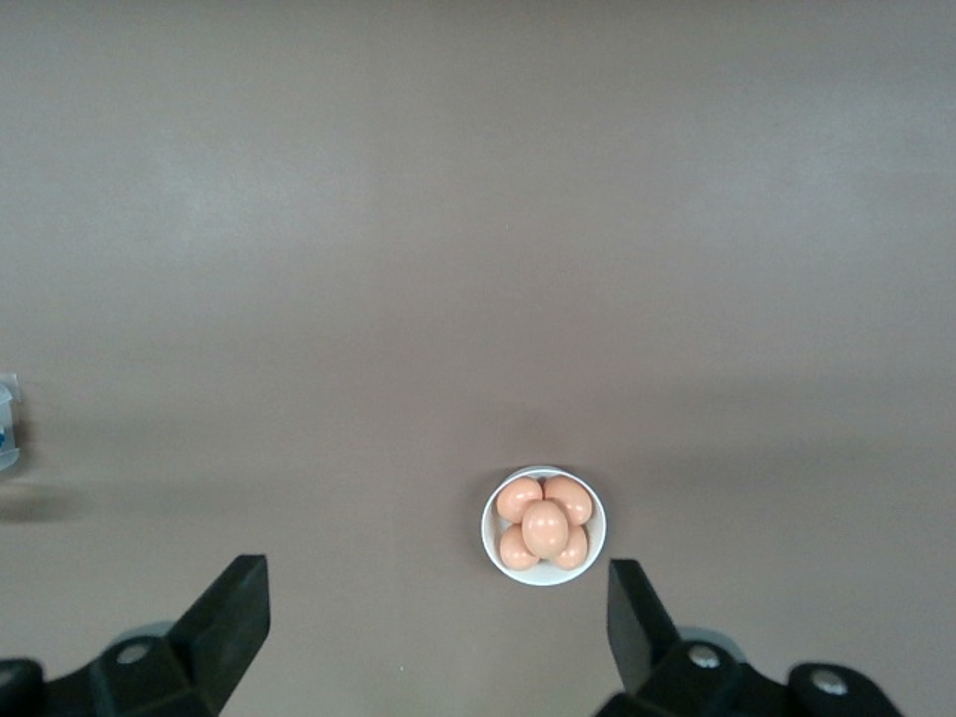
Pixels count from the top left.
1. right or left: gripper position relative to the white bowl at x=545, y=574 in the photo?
Left
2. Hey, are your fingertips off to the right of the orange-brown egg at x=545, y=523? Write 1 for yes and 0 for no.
0
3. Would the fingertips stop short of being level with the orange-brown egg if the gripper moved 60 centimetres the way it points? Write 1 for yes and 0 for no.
0
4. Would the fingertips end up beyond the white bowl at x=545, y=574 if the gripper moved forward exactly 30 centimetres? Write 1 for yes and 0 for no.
0
